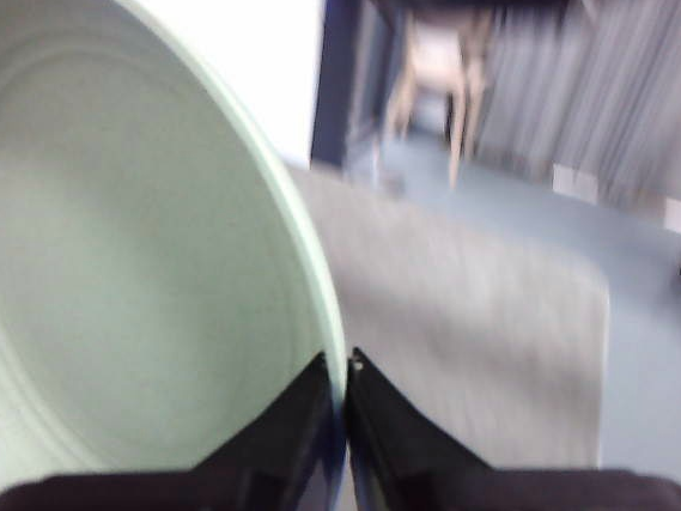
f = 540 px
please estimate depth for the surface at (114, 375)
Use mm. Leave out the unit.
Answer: 184
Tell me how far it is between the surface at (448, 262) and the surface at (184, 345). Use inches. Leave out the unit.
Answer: 23.2
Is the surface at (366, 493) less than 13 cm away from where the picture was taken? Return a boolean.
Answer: true
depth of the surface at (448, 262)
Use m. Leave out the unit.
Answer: 0.729
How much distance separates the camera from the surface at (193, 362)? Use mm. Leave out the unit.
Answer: 172
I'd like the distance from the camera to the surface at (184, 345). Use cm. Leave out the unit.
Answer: 17.2
